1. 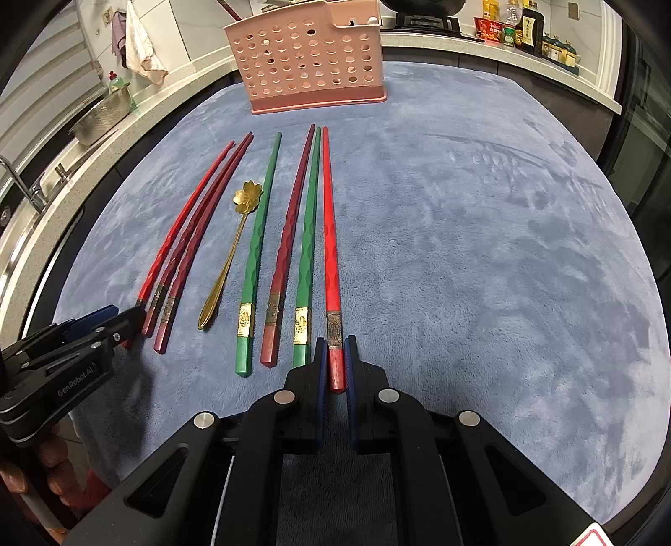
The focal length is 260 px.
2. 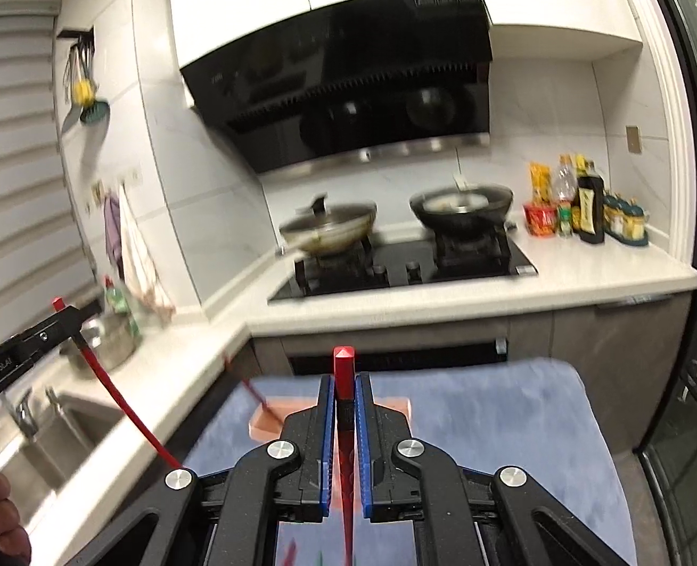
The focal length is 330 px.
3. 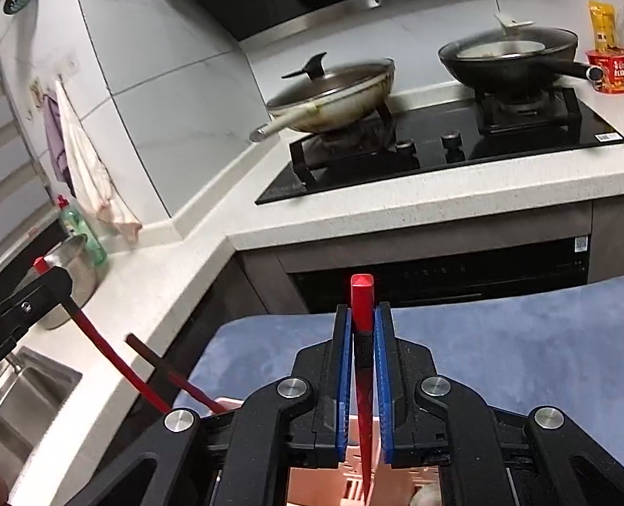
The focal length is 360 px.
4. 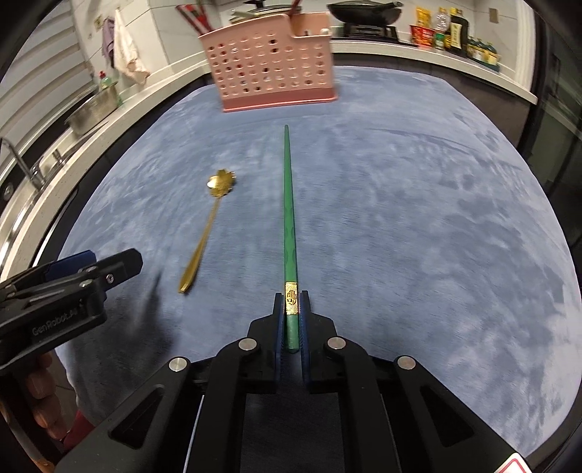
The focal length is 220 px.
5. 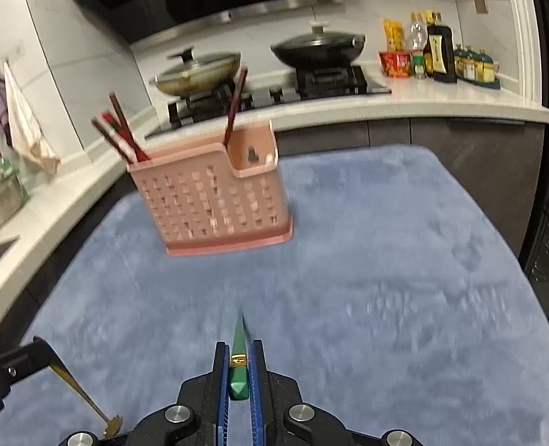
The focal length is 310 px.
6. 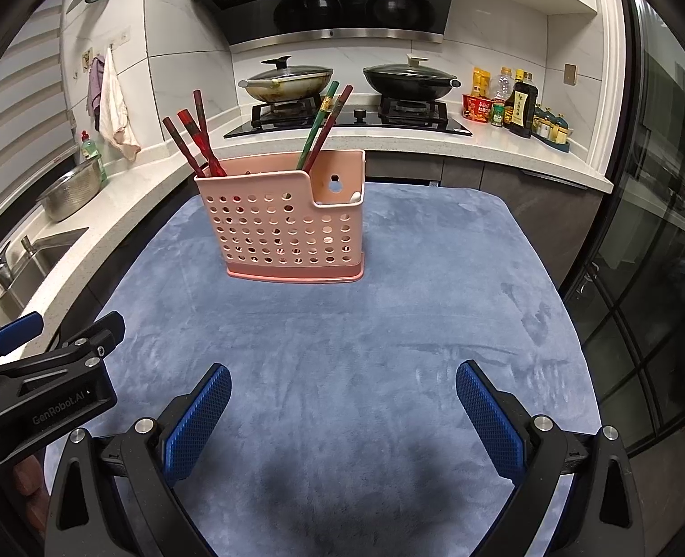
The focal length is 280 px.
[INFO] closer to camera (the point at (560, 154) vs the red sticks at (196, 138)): The red sticks at (196, 138).
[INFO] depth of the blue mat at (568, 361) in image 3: 0.294 m.
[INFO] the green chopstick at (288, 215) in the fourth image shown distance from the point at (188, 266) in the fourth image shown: 0.084 m.
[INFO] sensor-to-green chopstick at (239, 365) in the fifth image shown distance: 0.109 m.
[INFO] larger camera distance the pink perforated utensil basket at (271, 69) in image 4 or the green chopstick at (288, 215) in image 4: The pink perforated utensil basket.
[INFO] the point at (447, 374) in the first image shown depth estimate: 0.109 m.
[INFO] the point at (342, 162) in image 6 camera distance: 0.298 m.
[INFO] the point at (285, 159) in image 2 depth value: 1.174 m.
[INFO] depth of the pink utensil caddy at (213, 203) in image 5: 0.388 m.
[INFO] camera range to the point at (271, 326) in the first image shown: 0.132 m.
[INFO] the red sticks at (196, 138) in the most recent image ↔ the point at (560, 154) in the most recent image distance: 1.083 m.
